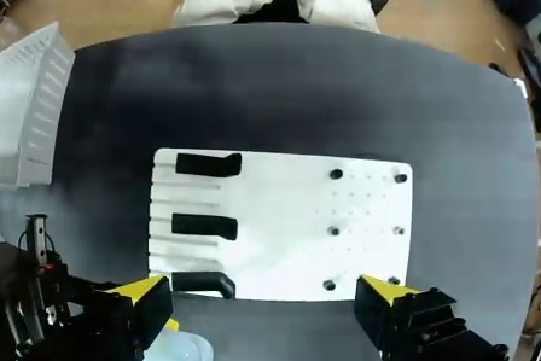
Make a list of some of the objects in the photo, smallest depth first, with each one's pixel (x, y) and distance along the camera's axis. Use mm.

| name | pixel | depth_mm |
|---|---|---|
| black plastic handle | [226, 228] | 232 |
| black plastic handle | [199, 281] | 238 |
| black plastic handle | [197, 164] | 243 |
| white plastic board | [309, 226] | 265 |

